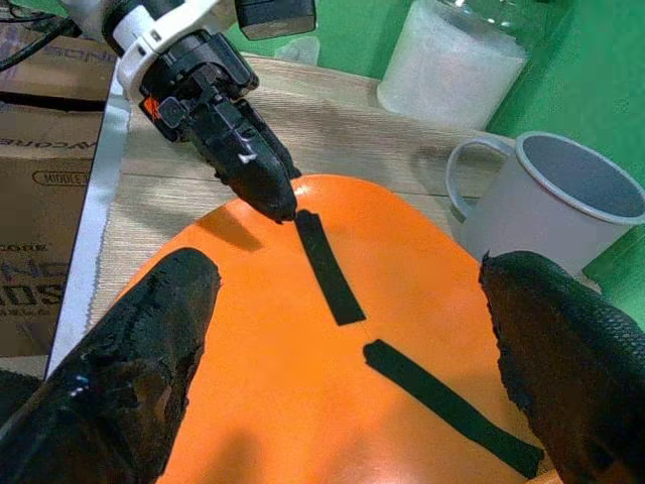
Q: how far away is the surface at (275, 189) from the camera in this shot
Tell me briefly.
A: Roughly 20.2 centimetres.
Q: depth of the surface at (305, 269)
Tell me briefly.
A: 22.2 centimetres, roughly.
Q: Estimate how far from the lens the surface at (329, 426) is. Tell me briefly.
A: About 17.3 centimetres.
